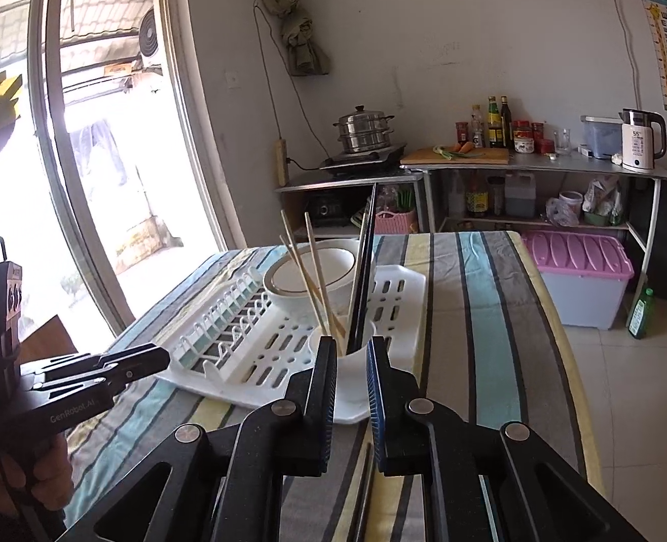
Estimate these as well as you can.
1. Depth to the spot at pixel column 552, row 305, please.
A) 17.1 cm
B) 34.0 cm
B) 34.0 cm
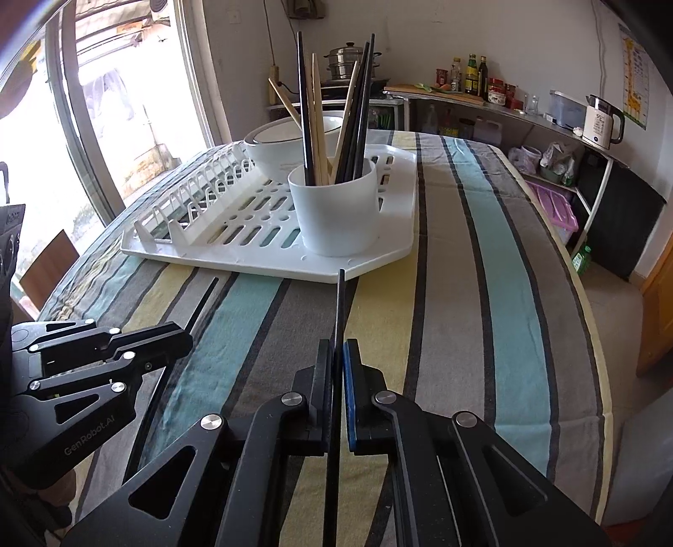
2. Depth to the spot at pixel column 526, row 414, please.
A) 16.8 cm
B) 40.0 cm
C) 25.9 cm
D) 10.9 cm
D) 10.9 cm
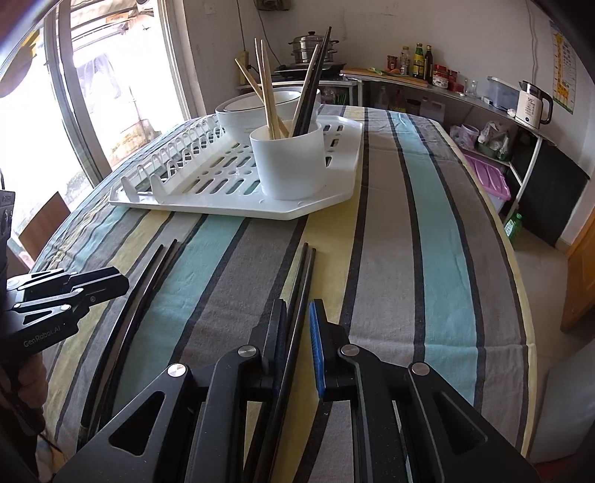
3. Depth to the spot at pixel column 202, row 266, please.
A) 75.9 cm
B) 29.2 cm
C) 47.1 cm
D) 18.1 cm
D) 18.1 cm
